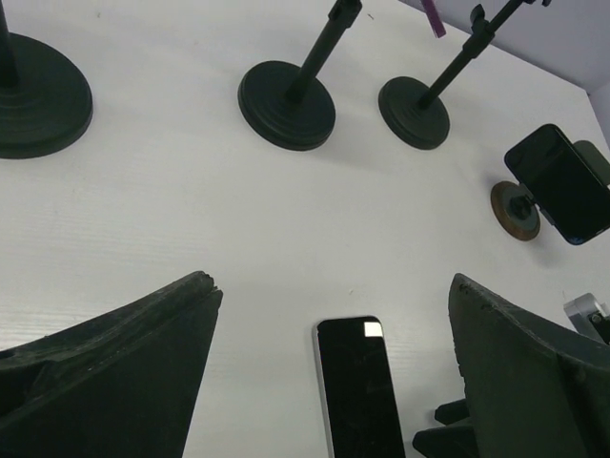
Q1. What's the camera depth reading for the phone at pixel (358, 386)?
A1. Approximately 0.365 m

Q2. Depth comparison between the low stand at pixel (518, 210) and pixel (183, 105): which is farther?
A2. The low stand at pixel (518, 210)

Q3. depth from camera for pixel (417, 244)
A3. Approximately 0.470 m

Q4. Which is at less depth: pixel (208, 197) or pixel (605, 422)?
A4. Pixel (605, 422)

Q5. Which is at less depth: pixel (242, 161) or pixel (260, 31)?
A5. Pixel (242, 161)

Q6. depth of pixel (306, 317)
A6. Approximately 0.379 m

